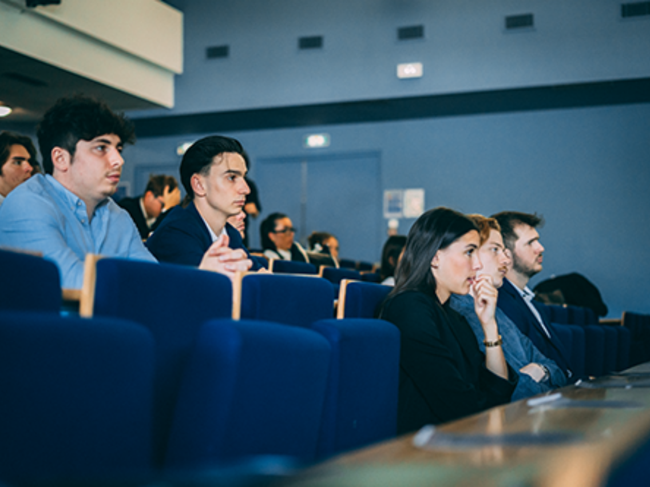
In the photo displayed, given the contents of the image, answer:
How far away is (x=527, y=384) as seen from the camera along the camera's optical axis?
216 centimetres

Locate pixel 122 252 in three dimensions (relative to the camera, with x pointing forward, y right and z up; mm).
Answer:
(2048, -640, -30)

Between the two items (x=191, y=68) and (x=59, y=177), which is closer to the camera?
(x=59, y=177)

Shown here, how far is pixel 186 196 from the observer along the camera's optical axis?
2.57 m

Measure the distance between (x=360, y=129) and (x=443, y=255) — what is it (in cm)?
602

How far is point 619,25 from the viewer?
20.9 feet

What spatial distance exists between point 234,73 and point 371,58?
1623 millimetres

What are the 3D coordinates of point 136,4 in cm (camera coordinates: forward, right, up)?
(674, -196, 249)

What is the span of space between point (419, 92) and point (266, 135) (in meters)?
2.28

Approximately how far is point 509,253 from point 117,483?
261cm

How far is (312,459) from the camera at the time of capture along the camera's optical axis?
122cm

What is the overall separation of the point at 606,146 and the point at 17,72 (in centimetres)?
610

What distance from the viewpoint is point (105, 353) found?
2.67 feet

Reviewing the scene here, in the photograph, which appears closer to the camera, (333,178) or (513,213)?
(513,213)

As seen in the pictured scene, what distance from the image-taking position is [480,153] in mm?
7489

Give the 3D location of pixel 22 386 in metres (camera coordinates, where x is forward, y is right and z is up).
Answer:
(0.73, -0.34, -0.16)

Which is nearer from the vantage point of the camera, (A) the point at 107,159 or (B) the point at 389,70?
(A) the point at 107,159

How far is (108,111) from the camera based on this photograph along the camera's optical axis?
80.6 inches

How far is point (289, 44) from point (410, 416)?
6232 mm

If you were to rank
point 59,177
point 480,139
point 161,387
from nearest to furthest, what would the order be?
1. point 161,387
2. point 59,177
3. point 480,139

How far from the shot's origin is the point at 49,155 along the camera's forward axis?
2.00 m

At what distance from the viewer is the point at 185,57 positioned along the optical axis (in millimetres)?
7745

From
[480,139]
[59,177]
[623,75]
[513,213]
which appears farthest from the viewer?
[480,139]
